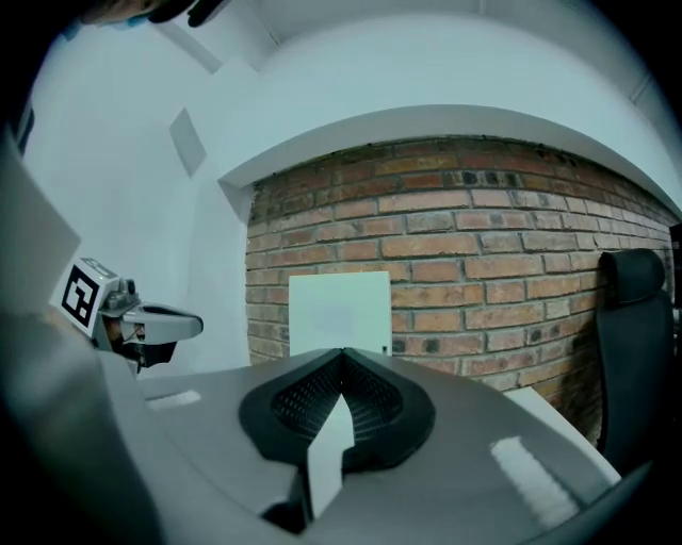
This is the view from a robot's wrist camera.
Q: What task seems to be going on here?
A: Handling something with a gripper
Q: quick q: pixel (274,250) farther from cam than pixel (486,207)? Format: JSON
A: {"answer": true}
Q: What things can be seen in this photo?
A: A black-tipped gripper, a second device with a square black-and-white marker, a pale box-like panel, a brick wall, white walls and a black chair are in view.
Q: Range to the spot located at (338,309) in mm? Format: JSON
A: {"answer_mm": 335}
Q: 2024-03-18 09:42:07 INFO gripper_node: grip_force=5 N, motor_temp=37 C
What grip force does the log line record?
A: The log line records a grip force of 5 N.
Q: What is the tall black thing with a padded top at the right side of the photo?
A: An office chair with a headrest
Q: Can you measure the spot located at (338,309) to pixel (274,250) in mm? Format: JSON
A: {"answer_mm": 299}
